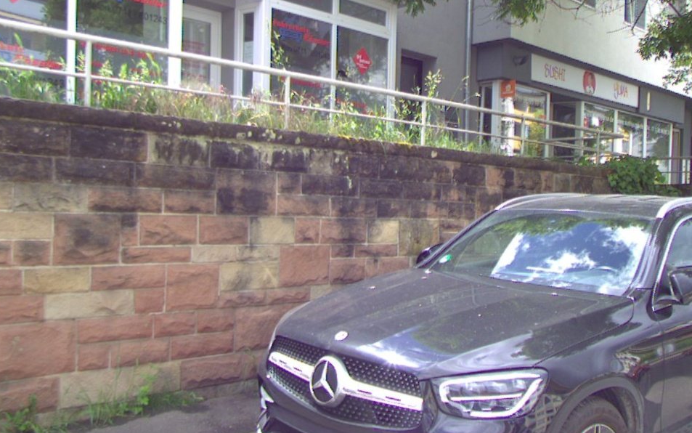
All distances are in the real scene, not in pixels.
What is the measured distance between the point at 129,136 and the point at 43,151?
55 centimetres

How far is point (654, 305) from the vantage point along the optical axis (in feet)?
12.2

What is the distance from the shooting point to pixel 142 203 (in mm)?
4538

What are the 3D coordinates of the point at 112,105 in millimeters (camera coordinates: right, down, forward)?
(-1550, -705, 4744)

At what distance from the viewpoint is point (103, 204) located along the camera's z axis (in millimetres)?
4377

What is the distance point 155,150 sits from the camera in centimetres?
461

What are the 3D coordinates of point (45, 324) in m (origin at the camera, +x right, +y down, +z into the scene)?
(-1.76, 0.61, 4.17)

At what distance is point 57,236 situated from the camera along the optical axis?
4192mm

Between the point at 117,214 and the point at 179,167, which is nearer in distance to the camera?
the point at 117,214

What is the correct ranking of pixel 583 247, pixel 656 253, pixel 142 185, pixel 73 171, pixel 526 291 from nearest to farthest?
pixel 526 291
pixel 656 253
pixel 73 171
pixel 142 185
pixel 583 247

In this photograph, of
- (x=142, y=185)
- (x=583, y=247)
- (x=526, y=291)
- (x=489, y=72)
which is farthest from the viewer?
(x=489, y=72)

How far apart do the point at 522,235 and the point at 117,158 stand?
9.82 ft

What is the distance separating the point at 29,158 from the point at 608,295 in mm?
3229

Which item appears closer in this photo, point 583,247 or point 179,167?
point 179,167

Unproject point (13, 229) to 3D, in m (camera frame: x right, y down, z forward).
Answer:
(-1.89, 0.07, 4.04)

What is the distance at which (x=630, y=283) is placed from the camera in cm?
379

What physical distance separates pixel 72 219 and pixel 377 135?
9.95 ft

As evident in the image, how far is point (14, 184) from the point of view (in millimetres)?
4019

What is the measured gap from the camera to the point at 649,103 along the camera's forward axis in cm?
1790

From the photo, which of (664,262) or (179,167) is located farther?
(179,167)

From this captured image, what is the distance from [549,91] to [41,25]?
12.4 meters

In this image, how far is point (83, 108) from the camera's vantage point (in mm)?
4247

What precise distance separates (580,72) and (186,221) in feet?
41.7
